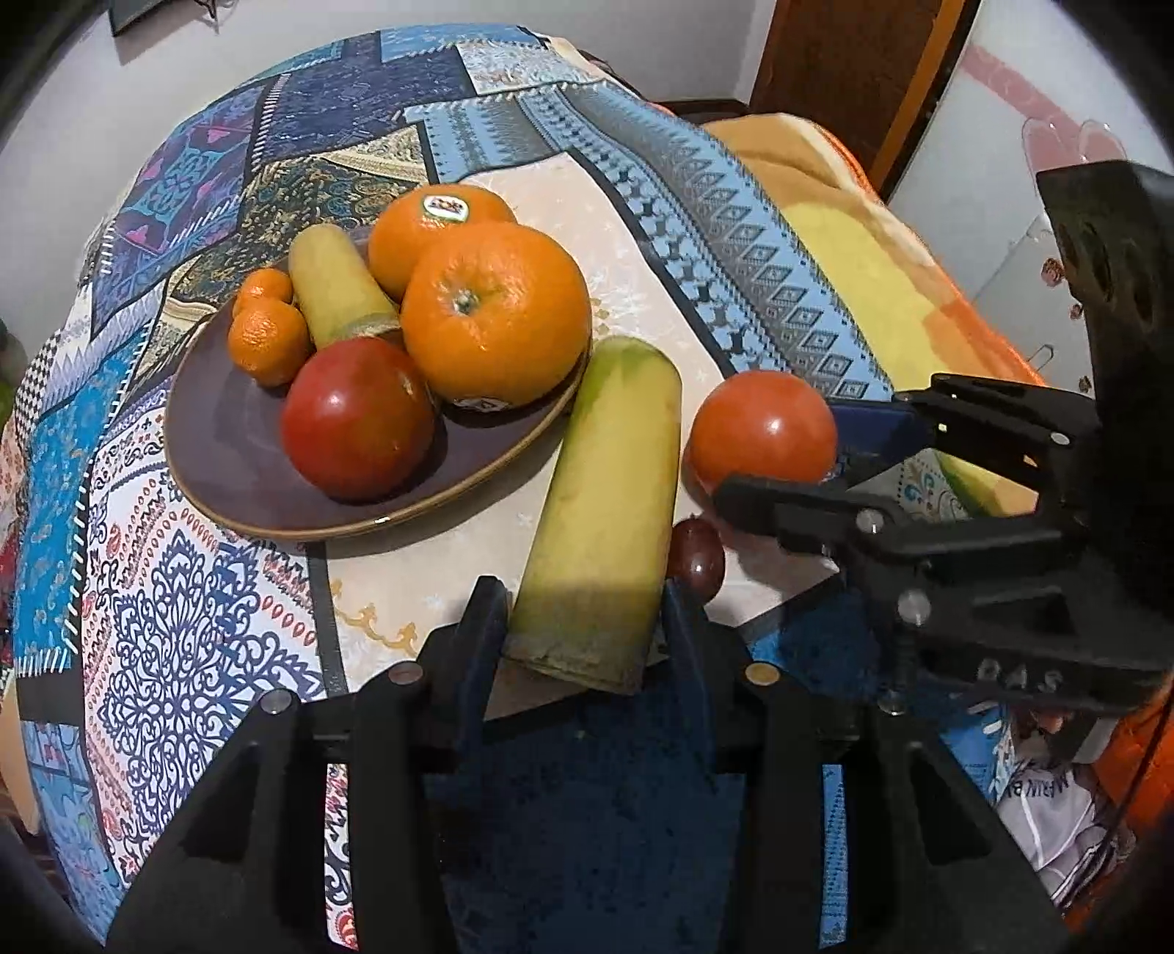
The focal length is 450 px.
The direct distance between the red tomato located at (360, 417) and the brown plate located at (220, 470) works out to 79 millimetres.
The yellow-green fruit stick located at (607, 499) is roughly 36 millimetres across.
Along the camera's viewing axis, the small dark red fruit located at (695, 561) is 124 millimetres out.
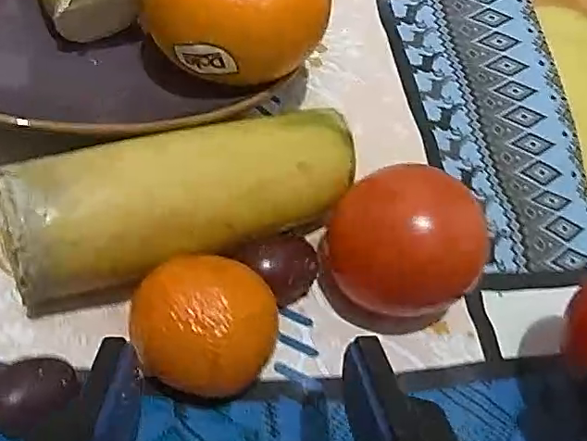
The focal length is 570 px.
The mandarin located at (204, 324) is roughly 36 millimetres across.
Along the camera's viewing axis, the mandarin located at (204, 324) is 128 millimetres out.
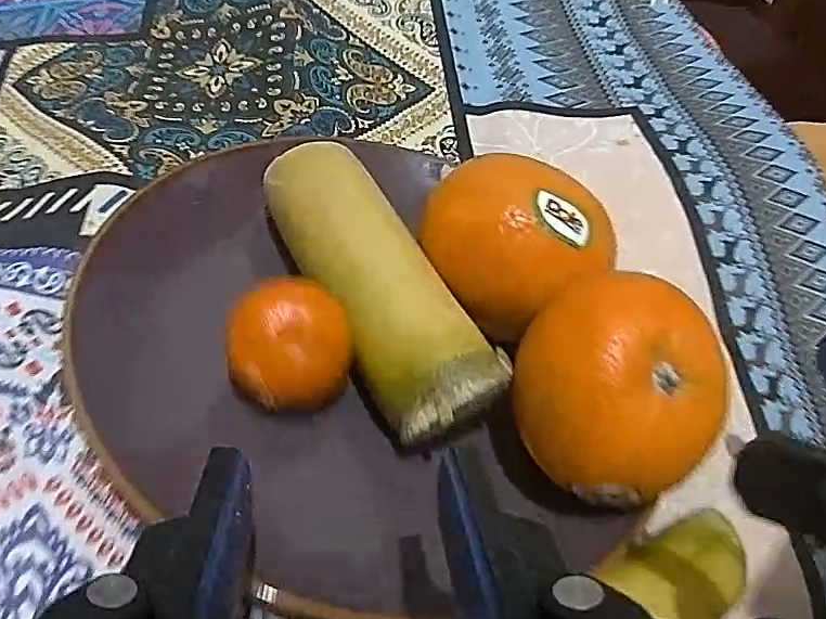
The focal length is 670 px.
The small mandarin located at (291, 342) is roughly 35 millimetres across.
Along the camera's viewing axis, the dark purple plate located at (164, 293) is 202 millimetres out.
